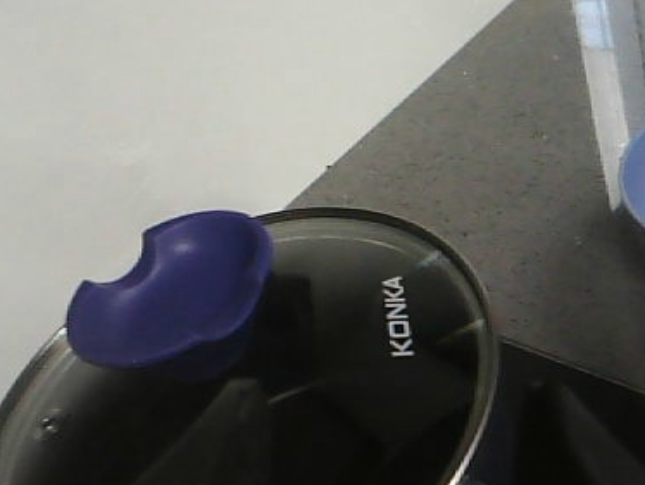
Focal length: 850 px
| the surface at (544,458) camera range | 10.1 cm |
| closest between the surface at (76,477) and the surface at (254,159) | the surface at (76,477) |
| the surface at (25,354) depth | 50.6 cm |
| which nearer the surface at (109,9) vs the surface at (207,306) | the surface at (207,306) |
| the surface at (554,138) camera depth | 56.2 cm |
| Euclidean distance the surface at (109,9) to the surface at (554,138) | 29.3 cm |
